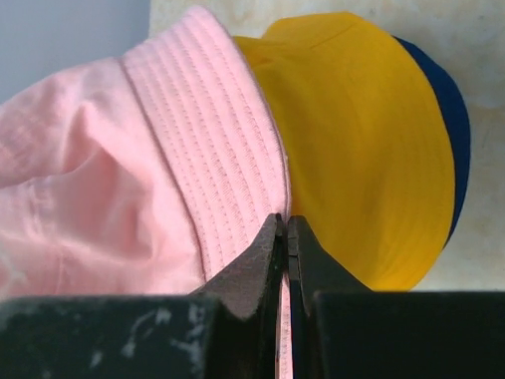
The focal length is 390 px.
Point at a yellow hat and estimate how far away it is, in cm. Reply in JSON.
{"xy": [369, 167], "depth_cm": 20.5}
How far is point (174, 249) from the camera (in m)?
0.173
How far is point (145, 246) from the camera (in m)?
0.183
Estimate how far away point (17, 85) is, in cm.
62.7
